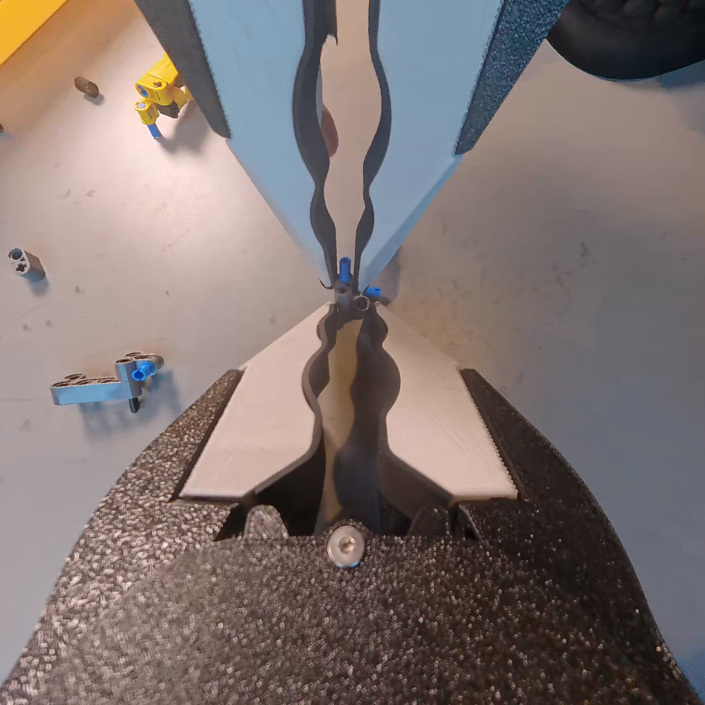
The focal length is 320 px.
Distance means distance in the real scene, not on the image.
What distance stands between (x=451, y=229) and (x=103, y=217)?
178 mm

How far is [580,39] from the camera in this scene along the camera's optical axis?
6.94 inches

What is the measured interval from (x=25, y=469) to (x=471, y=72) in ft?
0.691

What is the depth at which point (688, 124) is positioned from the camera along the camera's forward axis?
0.175 meters

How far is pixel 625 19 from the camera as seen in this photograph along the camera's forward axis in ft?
0.550

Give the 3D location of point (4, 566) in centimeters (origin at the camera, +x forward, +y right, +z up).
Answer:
(13.3, -13.7, -8.4)

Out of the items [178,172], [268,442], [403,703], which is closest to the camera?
[403,703]

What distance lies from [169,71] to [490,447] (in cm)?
22.1

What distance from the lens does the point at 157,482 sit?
0.219 ft

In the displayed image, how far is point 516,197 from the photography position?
0.167 m

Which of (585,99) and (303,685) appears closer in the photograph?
(303,685)

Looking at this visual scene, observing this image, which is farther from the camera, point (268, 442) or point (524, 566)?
point (268, 442)

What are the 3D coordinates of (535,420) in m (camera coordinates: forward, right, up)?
(0.144, 0.081, -0.029)

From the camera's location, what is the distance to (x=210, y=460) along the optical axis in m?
0.071

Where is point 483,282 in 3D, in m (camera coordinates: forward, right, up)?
(0.157, 0.064, 0.034)

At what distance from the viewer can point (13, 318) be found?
15.4 cm

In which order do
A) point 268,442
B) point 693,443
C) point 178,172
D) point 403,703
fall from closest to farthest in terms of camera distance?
point 403,703
point 268,442
point 693,443
point 178,172

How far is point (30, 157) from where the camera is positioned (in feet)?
0.566

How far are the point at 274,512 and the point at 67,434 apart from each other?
13.7 centimetres

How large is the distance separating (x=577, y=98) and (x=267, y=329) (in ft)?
0.715

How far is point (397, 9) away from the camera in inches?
2.46

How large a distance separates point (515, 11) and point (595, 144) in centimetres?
15.8

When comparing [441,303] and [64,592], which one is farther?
[441,303]
